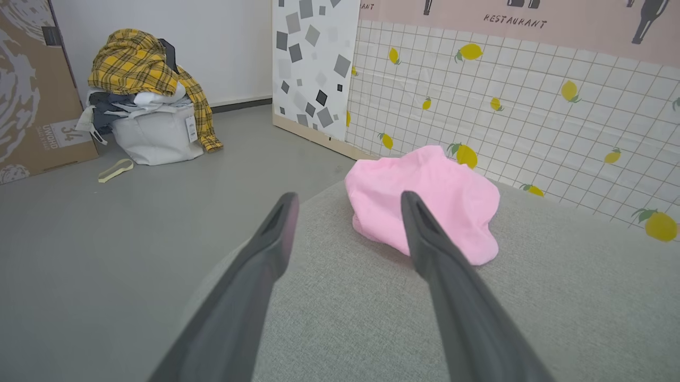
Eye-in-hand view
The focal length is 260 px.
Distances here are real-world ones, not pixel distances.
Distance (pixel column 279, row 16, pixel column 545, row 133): 126 cm
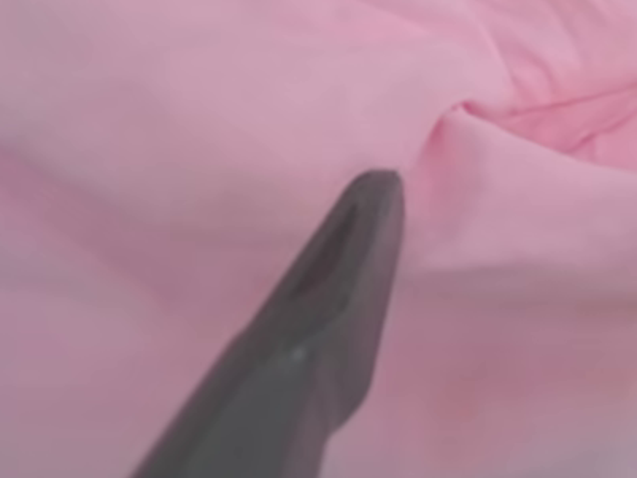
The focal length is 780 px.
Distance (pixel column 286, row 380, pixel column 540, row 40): 7 cm
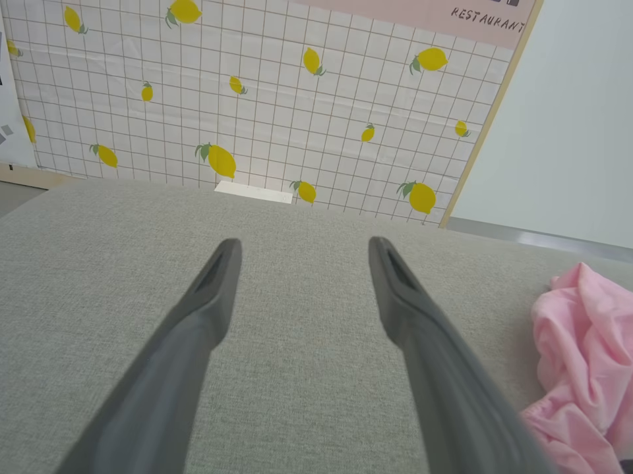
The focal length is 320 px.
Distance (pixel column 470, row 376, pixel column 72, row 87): 107 cm
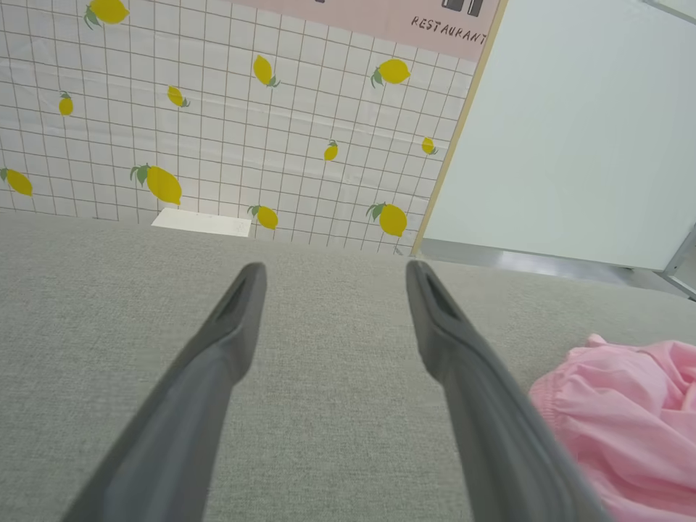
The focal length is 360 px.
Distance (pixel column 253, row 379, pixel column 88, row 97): 80 cm
